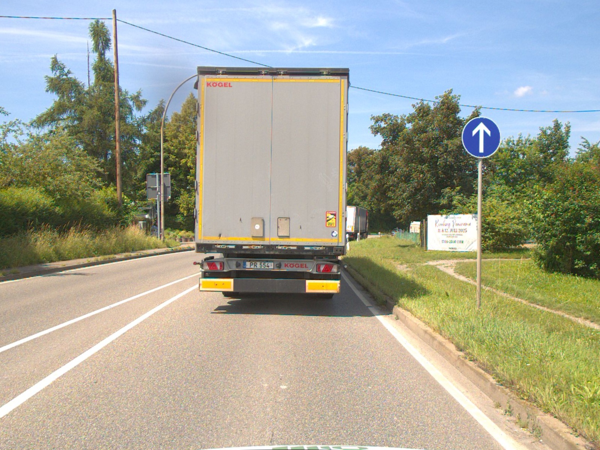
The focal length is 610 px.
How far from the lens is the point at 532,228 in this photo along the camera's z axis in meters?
20.6

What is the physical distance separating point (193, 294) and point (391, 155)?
31673mm

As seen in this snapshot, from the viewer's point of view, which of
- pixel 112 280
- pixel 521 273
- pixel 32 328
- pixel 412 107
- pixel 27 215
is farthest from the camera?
pixel 412 107

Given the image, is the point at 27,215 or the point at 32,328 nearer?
the point at 32,328

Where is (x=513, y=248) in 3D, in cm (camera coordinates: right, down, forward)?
(1081, 112, 3082)

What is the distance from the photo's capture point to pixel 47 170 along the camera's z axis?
23.9m

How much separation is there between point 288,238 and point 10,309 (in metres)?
4.93

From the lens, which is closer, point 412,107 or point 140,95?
point 412,107

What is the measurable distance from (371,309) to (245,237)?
2.63m

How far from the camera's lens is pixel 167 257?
1022 inches

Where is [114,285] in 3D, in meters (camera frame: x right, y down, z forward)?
(-4.44, 1.39, 14.44)

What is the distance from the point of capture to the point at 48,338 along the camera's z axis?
780 centimetres

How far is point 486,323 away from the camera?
25.0 ft

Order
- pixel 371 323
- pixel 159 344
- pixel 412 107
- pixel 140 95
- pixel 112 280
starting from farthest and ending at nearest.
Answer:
pixel 140 95, pixel 412 107, pixel 112 280, pixel 371 323, pixel 159 344

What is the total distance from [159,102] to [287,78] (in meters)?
33.2

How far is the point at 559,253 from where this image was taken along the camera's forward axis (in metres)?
20.5

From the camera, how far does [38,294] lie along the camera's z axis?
40.7ft

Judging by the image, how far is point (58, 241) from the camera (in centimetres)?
2125

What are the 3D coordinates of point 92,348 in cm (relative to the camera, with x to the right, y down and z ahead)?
(-253, 143, 733)

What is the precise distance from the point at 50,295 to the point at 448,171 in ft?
86.5

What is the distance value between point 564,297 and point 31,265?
50.8 ft

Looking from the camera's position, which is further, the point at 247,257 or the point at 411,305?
the point at 247,257

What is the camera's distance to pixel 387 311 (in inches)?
426
